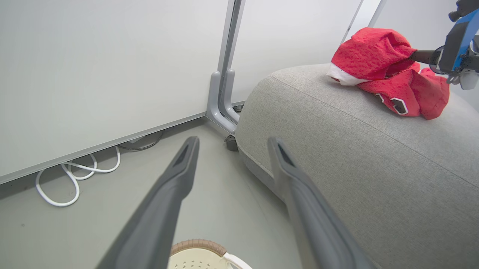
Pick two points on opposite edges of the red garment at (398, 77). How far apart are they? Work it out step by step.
Real size ≈ 20.9 cm
Opposite edges: (352, 35), (439, 115)
Apparent size = sqrt((439 - 352)^2 + (115 - 35)^2) = 118 px
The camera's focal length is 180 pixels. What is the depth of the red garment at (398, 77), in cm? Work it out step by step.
Distance from the camera = focal length * real size / apparent size = 180 * 20.9 / 118 = 31.9 cm
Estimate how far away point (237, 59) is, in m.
0.688
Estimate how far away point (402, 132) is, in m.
0.288
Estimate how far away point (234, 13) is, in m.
0.566
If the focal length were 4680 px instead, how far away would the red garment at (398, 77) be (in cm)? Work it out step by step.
Distance from the camera = focal length * real size / apparent size = 4680 * 20.9 / 118 = 828.9 cm
